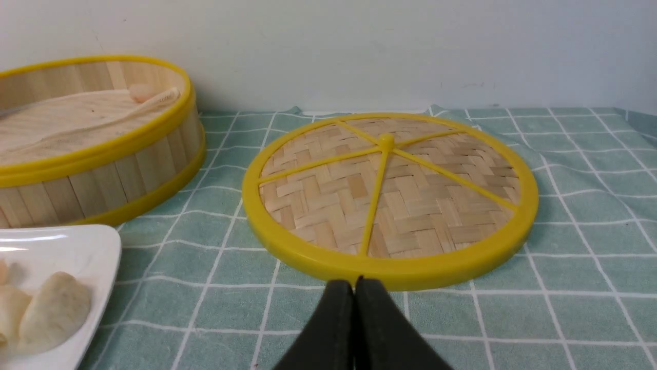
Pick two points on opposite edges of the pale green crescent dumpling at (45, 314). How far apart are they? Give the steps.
Actual size ~ 3.2 cm
Opposite edges: (30, 302), (71, 335)
Apparent size = sqrt((71 - 30)**2 + (335 - 302)**2) = 53 px
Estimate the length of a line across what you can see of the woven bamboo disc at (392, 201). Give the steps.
Actual size ~ 24.1 cm
Opposite edges: (243, 196), (537, 206)
Apparent size = sqrt((537 - 243)**2 + (206 - 196)**2) = 294 px
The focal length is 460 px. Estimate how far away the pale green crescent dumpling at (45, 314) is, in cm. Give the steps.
Depth = focal length * actual size / apparent size = 460 * 3.2 / 53 = 27.8 cm
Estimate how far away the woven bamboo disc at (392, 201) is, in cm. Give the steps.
Depth = focal length * actual size / apparent size = 460 * 24.1 / 294 = 37.7 cm
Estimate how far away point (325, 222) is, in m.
0.360
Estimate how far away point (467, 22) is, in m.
0.518
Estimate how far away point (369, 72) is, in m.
0.560
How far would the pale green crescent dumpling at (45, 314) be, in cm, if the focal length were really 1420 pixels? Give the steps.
Depth = focal length * actual size / apparent size = 1420 * 3.2 / 53 = 85.7 cm
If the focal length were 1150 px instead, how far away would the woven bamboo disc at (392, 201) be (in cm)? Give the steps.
Depth = focal length * actual size / apparent size = 1150 * 24.1 / 294 = 94.3 cm
